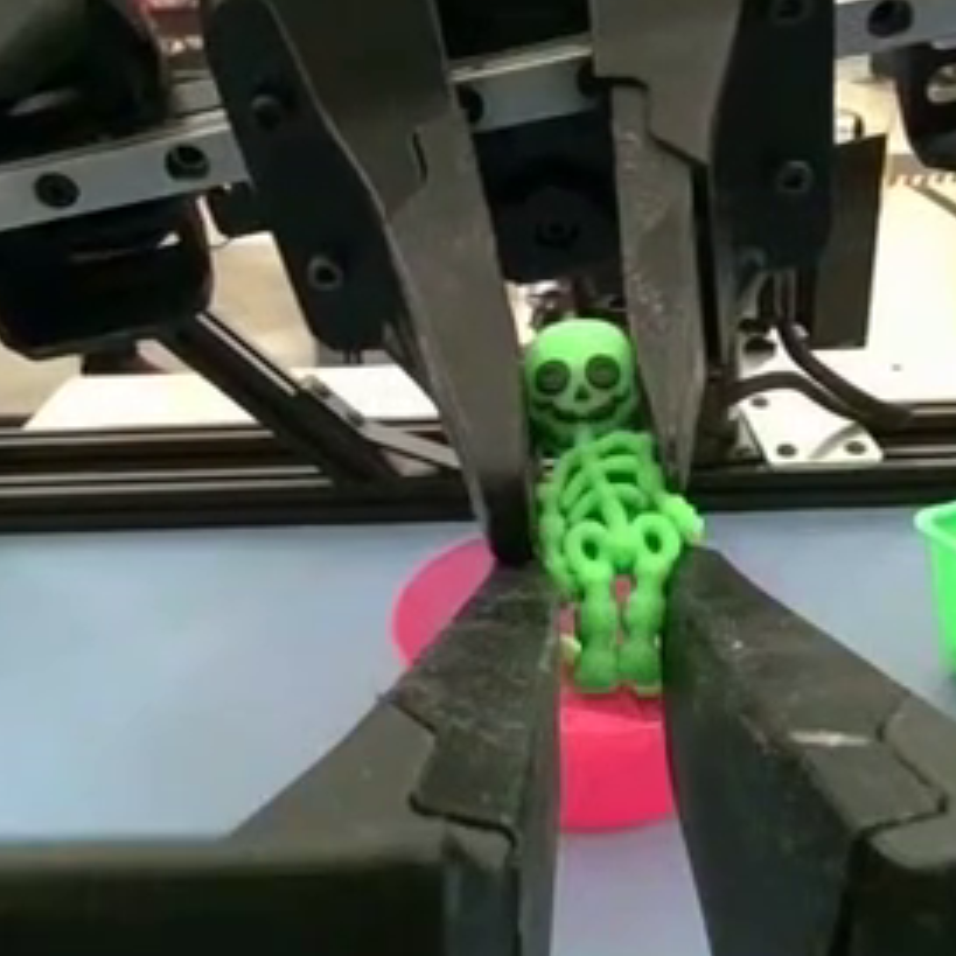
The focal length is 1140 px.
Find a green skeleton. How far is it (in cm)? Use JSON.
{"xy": [618, 523], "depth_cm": 10.3}
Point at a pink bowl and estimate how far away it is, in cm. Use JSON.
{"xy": [642, 800], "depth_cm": 32.4}
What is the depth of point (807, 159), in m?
0.157
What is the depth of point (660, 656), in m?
0.102
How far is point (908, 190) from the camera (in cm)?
404.8
